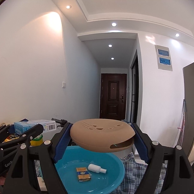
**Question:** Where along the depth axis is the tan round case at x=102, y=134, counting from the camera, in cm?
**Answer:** Estimated at 8.4 cm.

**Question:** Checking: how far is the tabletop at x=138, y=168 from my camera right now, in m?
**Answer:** It's roughly 0.330 m from the lens.

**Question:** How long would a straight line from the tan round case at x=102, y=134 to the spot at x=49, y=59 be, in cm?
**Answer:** I'd say 123.8 cm.

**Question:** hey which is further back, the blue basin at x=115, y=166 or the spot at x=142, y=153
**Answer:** the blue basin at x=115, y=166

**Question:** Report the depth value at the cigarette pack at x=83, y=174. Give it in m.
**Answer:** Roughly 0.300 m from the viewpoint.

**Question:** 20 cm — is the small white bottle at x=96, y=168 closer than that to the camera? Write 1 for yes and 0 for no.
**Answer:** 0

